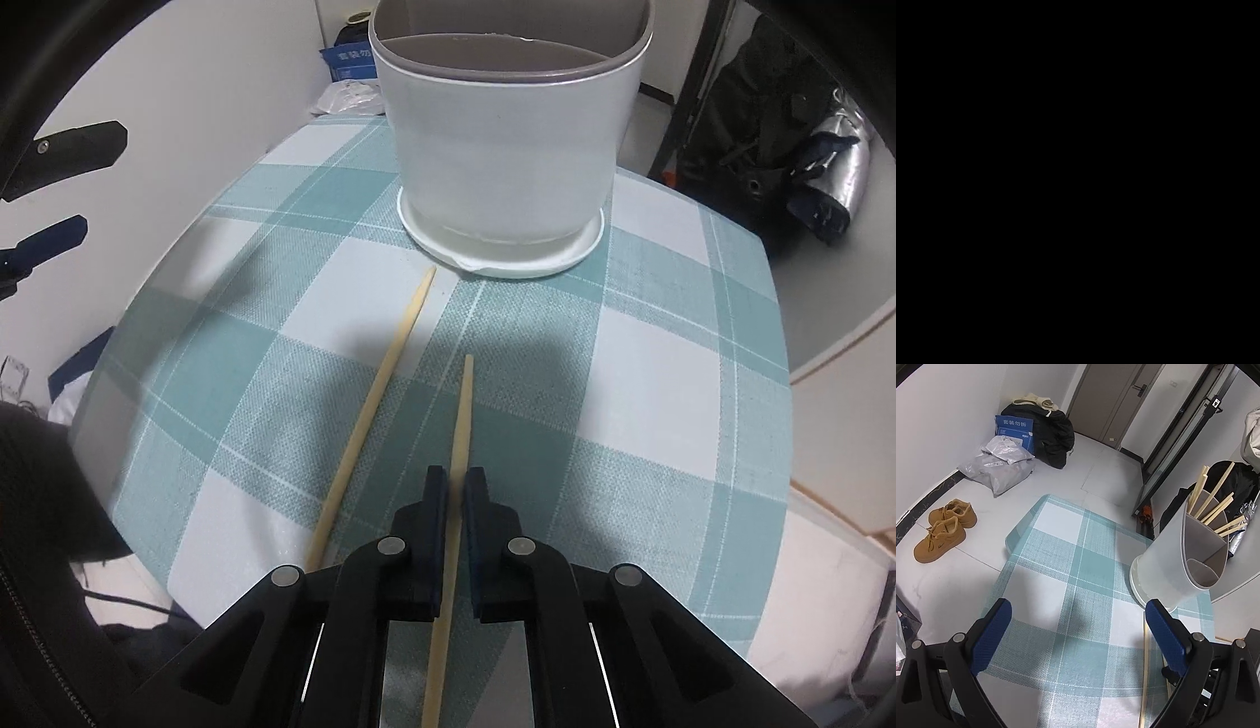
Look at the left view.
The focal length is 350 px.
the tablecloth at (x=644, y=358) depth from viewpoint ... 147 mm.
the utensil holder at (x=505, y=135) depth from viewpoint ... 90 mm.
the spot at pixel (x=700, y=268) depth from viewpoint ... 172 mm.
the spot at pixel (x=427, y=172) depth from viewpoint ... 120 mm.
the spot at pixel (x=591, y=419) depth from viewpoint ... 136 mm.
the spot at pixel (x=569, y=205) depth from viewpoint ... 123 mm.
